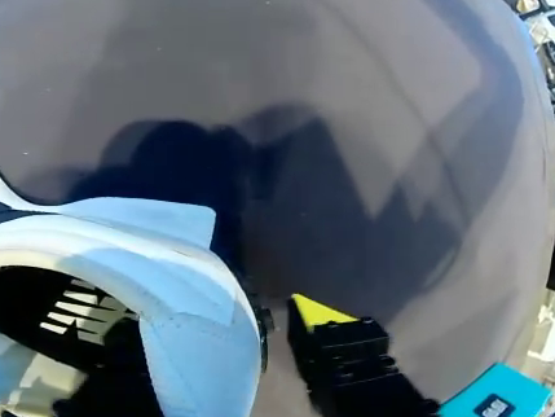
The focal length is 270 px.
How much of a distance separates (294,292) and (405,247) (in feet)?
0.299

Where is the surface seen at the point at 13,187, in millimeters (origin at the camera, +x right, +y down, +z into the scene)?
(-159, -10, 108)

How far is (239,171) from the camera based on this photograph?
0.488 feet

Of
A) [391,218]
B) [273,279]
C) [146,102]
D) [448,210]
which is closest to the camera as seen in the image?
[146,102]

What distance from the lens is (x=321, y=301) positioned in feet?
0.559

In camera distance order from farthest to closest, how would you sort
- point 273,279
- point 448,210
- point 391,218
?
point 448,210 > point 391,218 > point 273,279

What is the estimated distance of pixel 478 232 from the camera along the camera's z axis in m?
0.221

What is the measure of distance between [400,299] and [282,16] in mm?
222

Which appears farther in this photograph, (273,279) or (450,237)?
(450,237)

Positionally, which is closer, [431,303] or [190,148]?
[190,148]

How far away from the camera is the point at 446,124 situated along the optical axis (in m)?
0.197

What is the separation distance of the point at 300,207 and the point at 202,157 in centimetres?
6.3

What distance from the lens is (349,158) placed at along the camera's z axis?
168mm

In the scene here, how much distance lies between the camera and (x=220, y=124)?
0.471 ft

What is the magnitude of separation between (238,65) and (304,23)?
0.059 meters

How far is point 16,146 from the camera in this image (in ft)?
0.348

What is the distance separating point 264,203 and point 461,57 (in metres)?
0.258

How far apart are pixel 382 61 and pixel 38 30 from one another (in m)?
0.250

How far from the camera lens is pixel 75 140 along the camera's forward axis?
0.393ft

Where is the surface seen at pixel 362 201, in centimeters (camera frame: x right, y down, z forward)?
(5.6, -0.4, 17.3)

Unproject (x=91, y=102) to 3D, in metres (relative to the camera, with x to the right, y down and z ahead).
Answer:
(-0.104, -0.059, 0.120)

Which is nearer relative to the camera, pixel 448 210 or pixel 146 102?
pixel 146 102

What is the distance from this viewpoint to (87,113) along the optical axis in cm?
12.0
